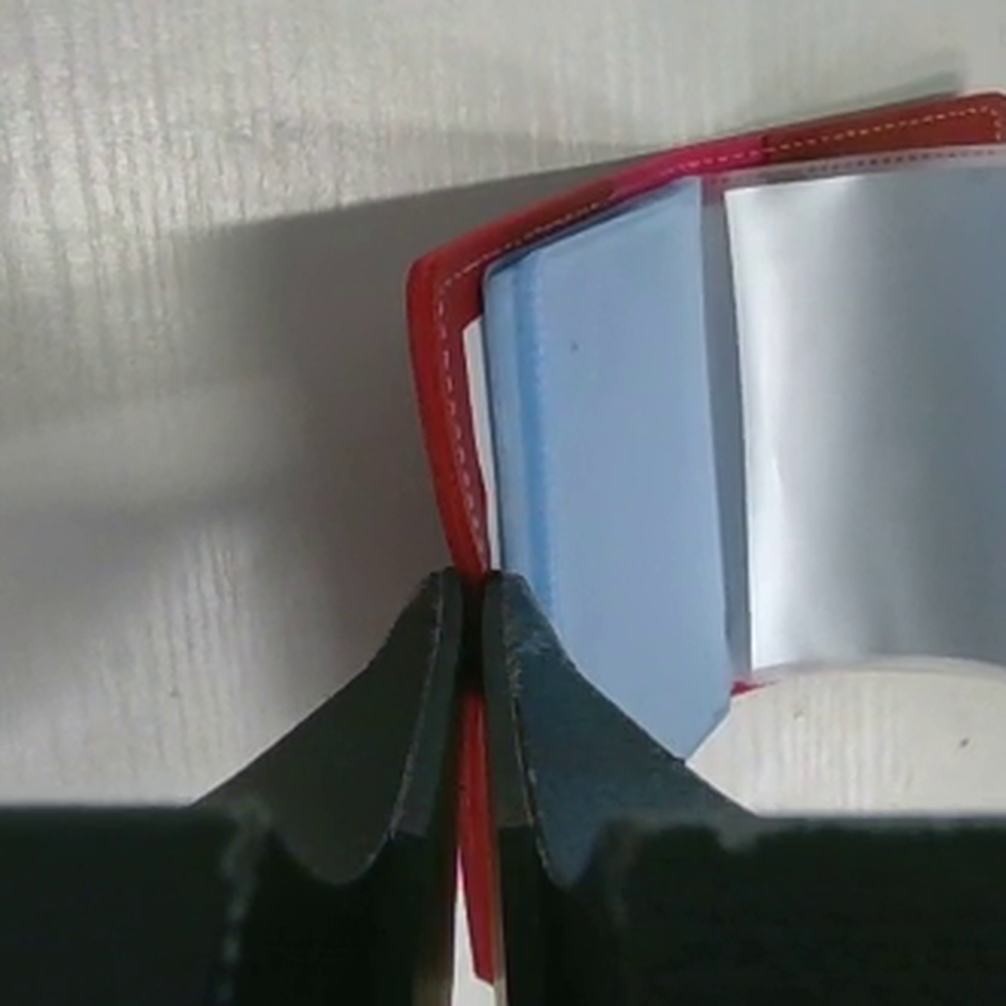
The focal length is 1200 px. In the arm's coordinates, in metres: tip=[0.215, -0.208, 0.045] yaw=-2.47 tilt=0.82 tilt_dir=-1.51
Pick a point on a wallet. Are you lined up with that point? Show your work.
Wallet: at (752, 383)
Where the gripper would land if lowered vertically: (342, 515)
Error right in the image ≈ 0.067 m
Error up in the image ≈ 0.017 m
Image right, in the arm's axes = (cos(yaw), sin(yaw)) = (cos(-2.47), sin(-2.47)) = (-0.783, -0.622)
Image up, in the arm's axes = (-sin(yaw), cos(yaw)) = (0.622, -0.783)
Move = error right · image right + error up · image up = 0.067 · (-0.783, -0.622) + 0.017 · (0.622, -0.783) = (-0.042, -0.055) m
Goal = tip + move = (0.215, -0.208) + (-0.042, -0.055) = (0.173, -0.263) m
Length of the move = √((-0.042)² + (-0.055)²) = 0.069 m
Lined up (within 0.02 m)? 0.069 ≥ 0.02, so no
